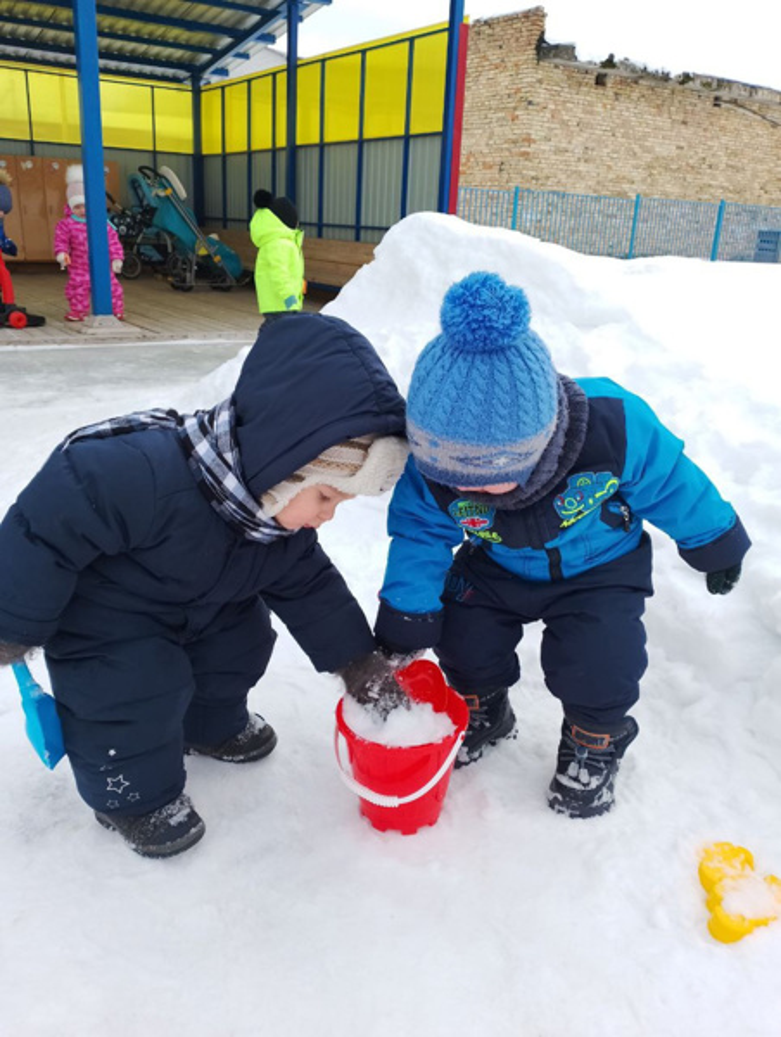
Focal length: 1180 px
what is distance of the blue plastic shovel to the camera
I need it in cm.
151 cm
what is distance of the spot at 391,688 to the camera
I need it in cm.
166 cm
what is distance of the checked scarf to the camera
I need it in cm.
146 cm
what is distance of the red plastic bucket to the camera
I need it in cm.
156 cm
